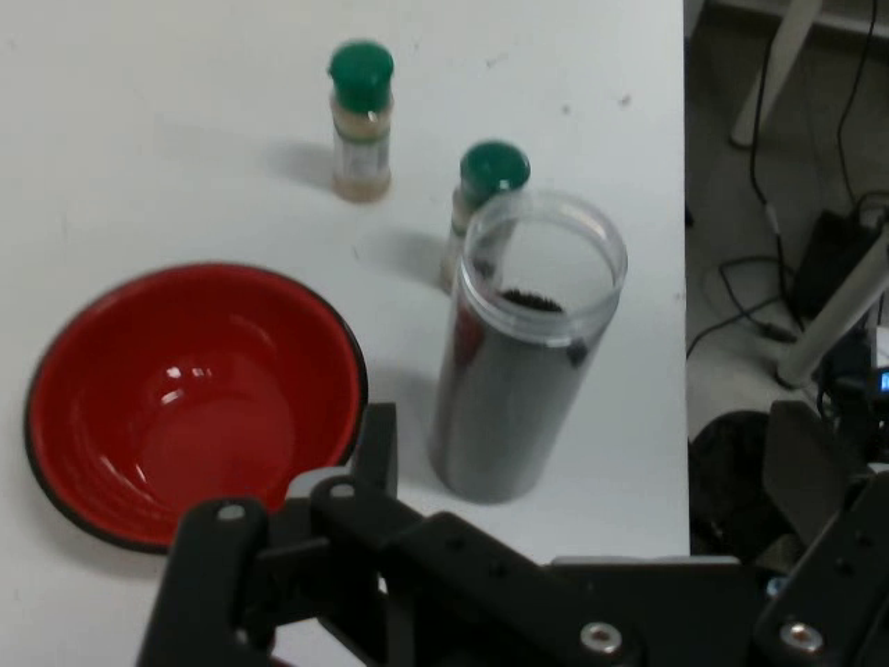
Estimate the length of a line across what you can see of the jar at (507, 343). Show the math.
Real size ≈ 5.8 cm
Opposite edges: (450, 327), (588, 367)
Size in pixels = √((588 - 450)² + (367 - 327)²) = 144 px
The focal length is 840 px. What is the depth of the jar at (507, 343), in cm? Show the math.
Distance from the camera = focal length · real size / size in pixels = 840 · 5.8 / 144 = 33.8 cm
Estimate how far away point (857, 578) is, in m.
0.105
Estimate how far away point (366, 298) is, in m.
0.510
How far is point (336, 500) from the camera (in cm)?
13.5
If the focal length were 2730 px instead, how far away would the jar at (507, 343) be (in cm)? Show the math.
Distance from the camera = focal length · real size / size in pixels = 2730 · 5.8 / 144 = 110.0 cm
